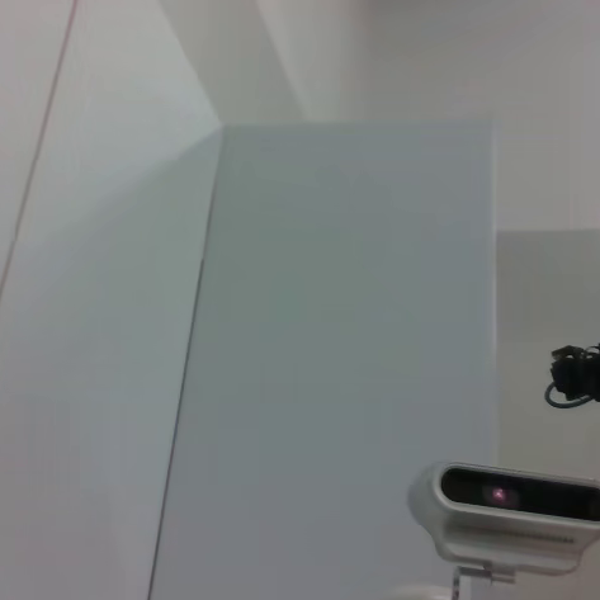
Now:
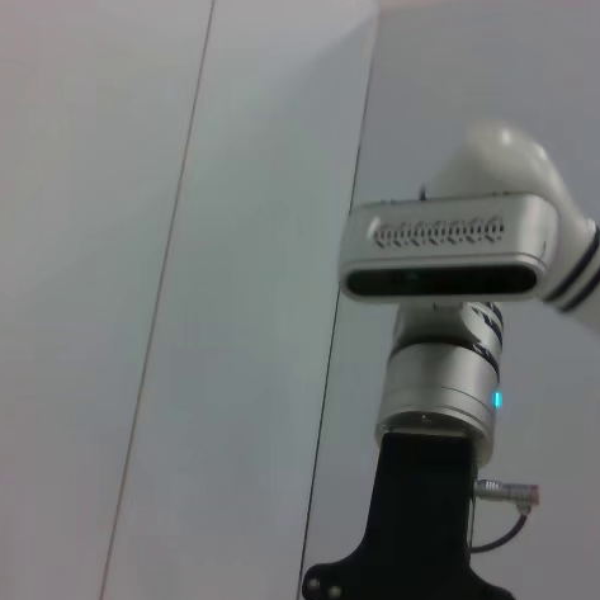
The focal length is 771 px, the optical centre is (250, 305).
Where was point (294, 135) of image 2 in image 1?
[136, 253]
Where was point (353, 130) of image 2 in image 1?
[195, 254]
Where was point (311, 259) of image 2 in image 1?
[148, 391]
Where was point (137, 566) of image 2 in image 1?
out of view
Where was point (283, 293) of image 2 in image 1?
[115, 430]
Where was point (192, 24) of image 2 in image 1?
[29, 118]
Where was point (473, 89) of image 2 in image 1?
[317, 224]
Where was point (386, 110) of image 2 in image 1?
[229, 238]
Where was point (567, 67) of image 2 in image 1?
[407, 211]
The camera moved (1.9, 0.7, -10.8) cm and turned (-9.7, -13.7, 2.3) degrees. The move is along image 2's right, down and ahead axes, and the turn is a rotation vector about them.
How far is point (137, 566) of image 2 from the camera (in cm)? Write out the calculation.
In image 1: out of view, so can't triangulate
Depth ≈ 73.0 cm
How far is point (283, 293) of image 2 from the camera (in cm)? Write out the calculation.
In image 1: (115, 430)
Lens distortion: small
Corrected for the turn = (115, 430) rotated by (9.7, 13.7, -2.3) degrees = (304, 299)
Disparity in x = 304 - 283 = 21 px
Pixels from centre = 304 - 250 = 54 px
Depth = (focal length · move right - pixels from centre · move ahead) / disparity = (771 · 1.9 - 54 · (-10.8)) / 21 = (1464.9 - (-583.2)) / 21 = 2048.1 / 21 = 97.5 cm
